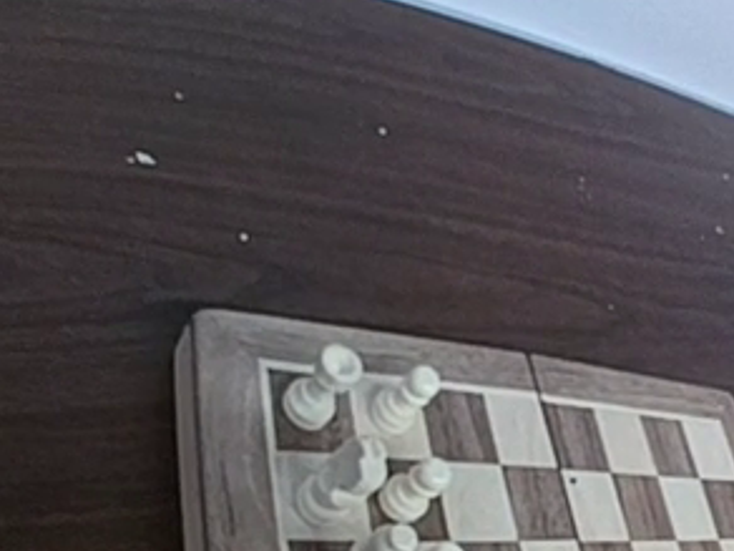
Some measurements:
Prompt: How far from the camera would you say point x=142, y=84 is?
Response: 37.9 centimeters

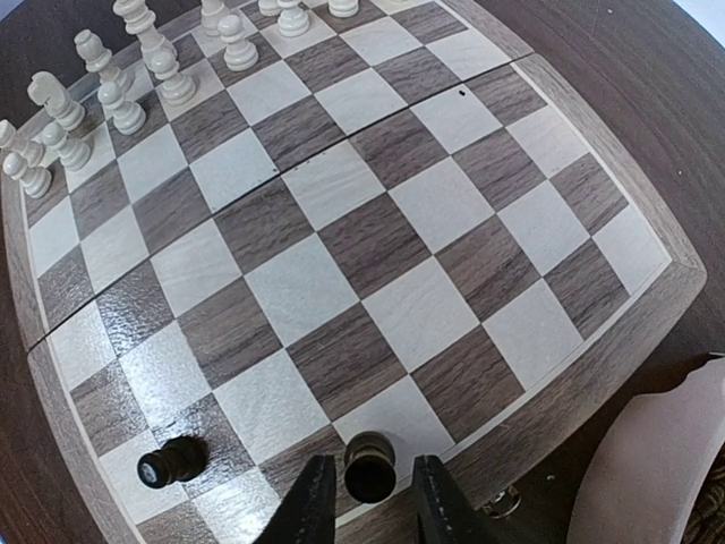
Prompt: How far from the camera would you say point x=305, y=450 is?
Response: 11.7 centimeters

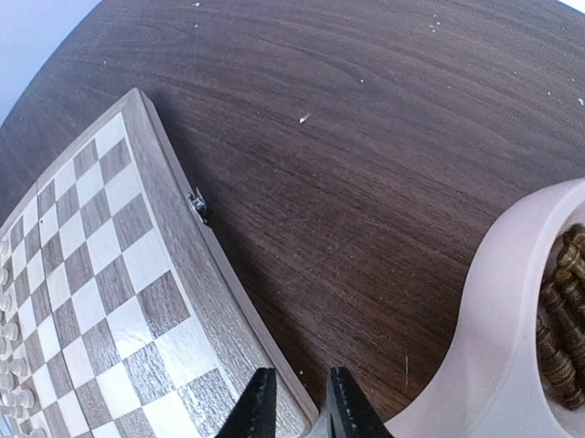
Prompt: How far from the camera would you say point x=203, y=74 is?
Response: 25.1 centimeters

